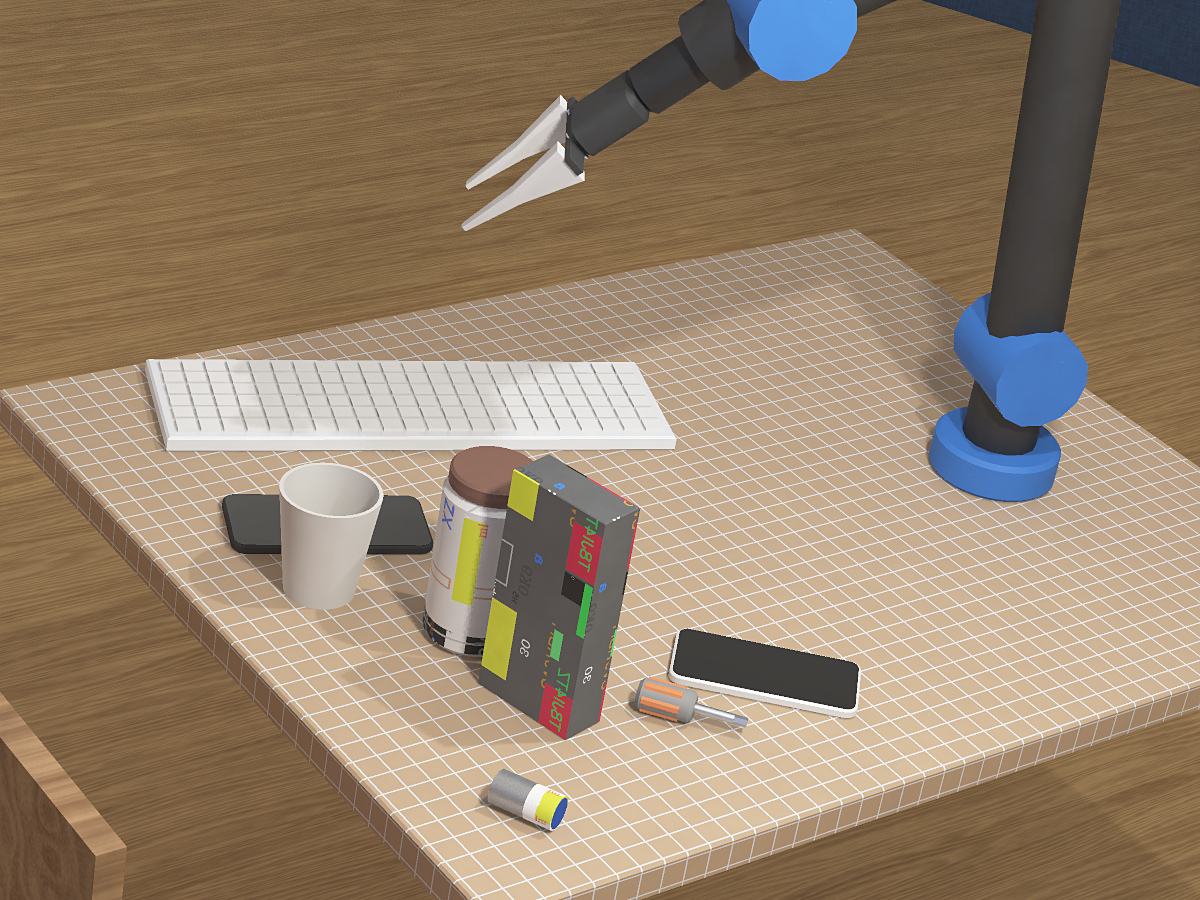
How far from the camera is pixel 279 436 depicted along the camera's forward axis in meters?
2.410

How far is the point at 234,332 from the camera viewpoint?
3864 mm

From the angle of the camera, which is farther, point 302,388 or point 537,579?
point 302,388

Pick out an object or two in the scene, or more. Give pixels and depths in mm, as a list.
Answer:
- cup [326, 531]: 2182 mm
- battery [527, 799]: 2030 mm

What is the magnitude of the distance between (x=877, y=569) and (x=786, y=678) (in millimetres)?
206

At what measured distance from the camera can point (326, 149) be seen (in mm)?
4389

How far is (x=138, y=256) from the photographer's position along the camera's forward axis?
157.66 inches

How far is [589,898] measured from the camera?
78.69 inches

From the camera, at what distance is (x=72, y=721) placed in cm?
309.0

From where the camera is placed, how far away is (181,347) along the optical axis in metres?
3.808

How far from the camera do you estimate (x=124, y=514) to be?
7.544 feet

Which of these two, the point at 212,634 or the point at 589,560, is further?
the point at 212,634

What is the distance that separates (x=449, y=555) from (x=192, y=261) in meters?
1.933

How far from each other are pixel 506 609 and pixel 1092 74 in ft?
2.149

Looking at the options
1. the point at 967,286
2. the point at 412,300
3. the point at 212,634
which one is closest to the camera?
the point at 212,634

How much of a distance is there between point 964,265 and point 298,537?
7.703 feet

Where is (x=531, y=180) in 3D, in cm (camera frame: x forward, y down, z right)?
(221.6, -20.2, -5.1)

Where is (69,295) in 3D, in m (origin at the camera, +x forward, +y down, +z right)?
(3.881, -0.203, -0.697)
